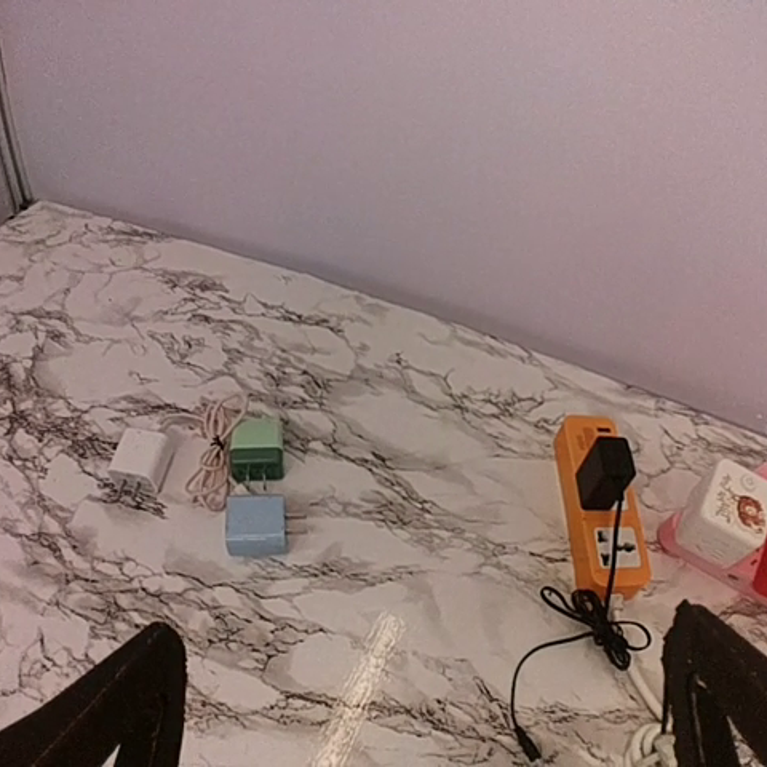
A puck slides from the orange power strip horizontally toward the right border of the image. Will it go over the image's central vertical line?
no
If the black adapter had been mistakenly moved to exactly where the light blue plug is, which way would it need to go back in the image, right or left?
right
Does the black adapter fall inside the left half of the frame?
no
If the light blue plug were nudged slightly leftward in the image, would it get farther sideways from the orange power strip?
yes
